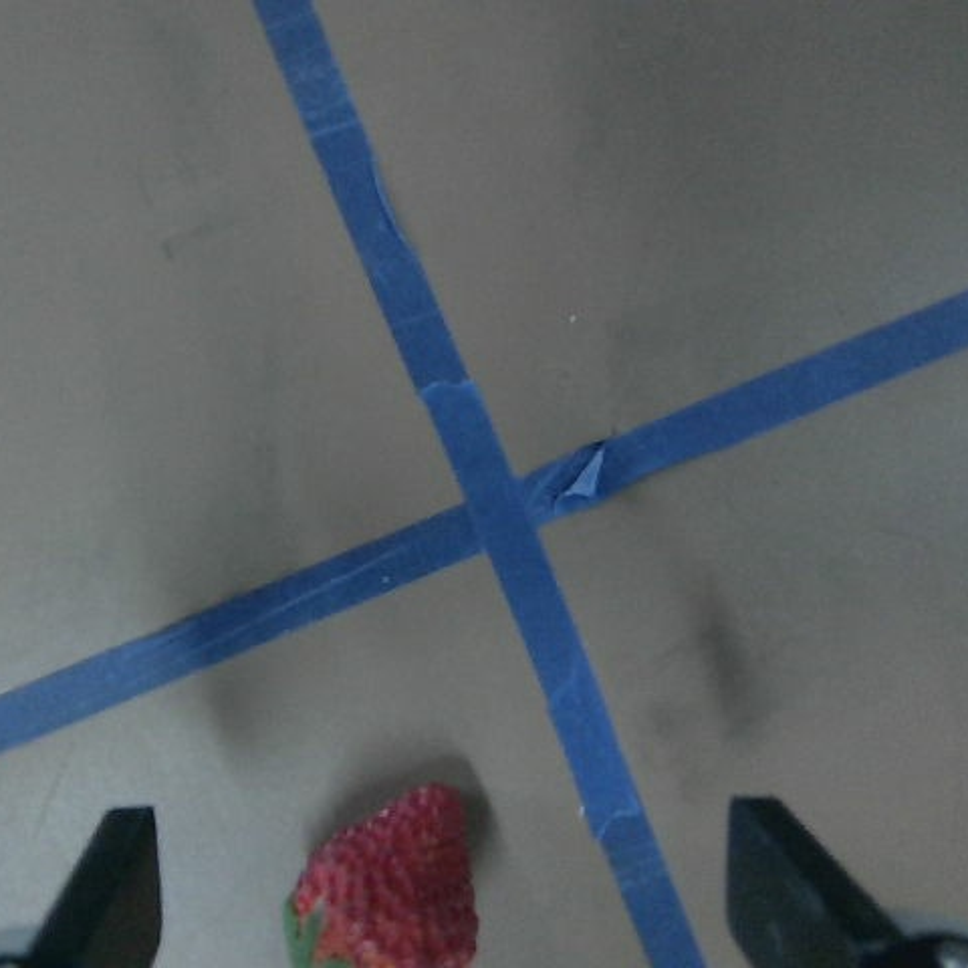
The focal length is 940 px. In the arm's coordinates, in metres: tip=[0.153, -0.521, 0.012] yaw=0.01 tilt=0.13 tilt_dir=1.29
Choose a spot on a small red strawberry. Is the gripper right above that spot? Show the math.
Small red strawberry: at (384, 898)
Going straight down, the gripper lands at: (436, 823)
Offset right in the picture ≈ -0.009 m
Offset up in the picture ≈ -0.009 m
Picture right, in the arm's axes = (cos(yaw), sin(yaw)) = (cos(0.01), sin(0.01)) = (1.000, 0.010)
Picture up, in the arm's axes = (-sin(yaw), cos(yaw)) = (-0.010, 1.000)
Move = offset right × picture right + offset up × picture up = -0.009 × (1.000, 0.010) + (-0.009) × (-0.010, 1.000) = (-0.009, -0.009) m
Goal = tip + move = (0.153, -0.521) + (-0.009, -0.009) = (0.144, -0.530) m
Length of the move = √((-0.009)² + (-0.009)²) = 0.013 m
Lined up (within 0.02 m)? 0.013 < 0.02, so yes
